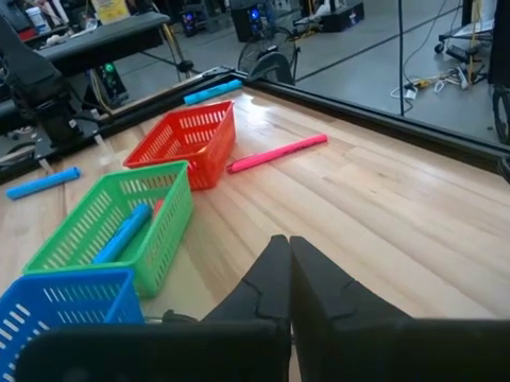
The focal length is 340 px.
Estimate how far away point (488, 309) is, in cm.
22.2
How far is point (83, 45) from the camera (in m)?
0.885
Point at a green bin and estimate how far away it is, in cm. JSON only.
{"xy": [132, 187], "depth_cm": 40.6}
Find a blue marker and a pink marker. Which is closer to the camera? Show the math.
Blue marker: at (16, 192), depth: about 55.5 cm
Pink marker: at (254, 159), depth: about 44.5 cm
Compare the depths: 44.5 < 55.5
Answer: pink marker
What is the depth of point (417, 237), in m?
0.284
